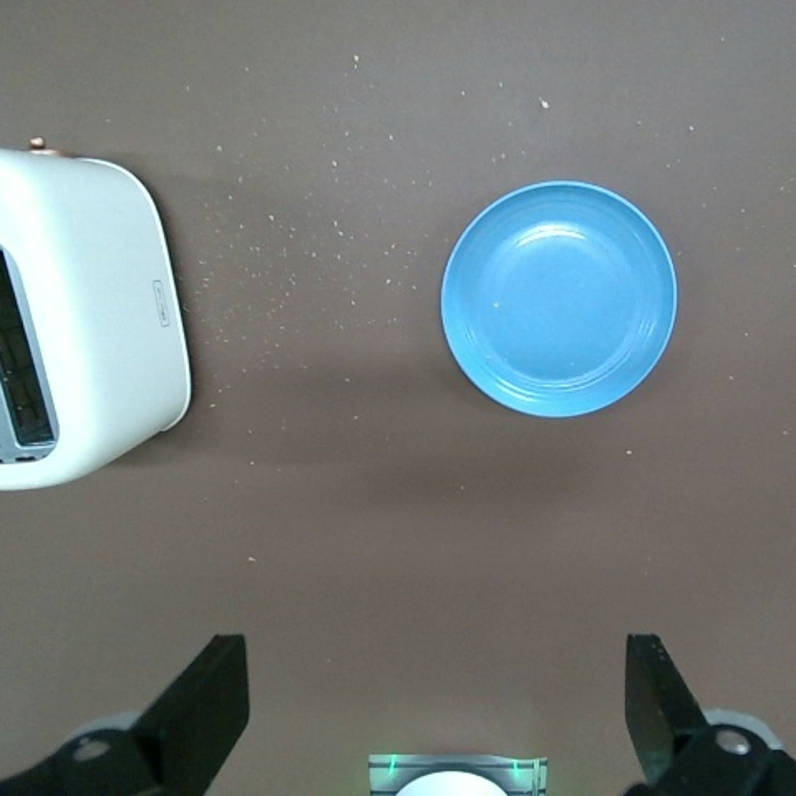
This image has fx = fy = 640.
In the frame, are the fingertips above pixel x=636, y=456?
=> no
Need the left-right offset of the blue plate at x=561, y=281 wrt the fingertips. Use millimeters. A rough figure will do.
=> 79 millimeters to the right
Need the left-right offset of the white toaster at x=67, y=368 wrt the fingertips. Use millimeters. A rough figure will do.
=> 257 millimeters to the left
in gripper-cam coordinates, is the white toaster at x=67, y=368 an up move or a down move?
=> up
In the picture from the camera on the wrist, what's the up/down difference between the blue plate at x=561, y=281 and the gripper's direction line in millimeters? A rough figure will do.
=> 134 millimeters up
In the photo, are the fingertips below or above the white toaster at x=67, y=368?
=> below
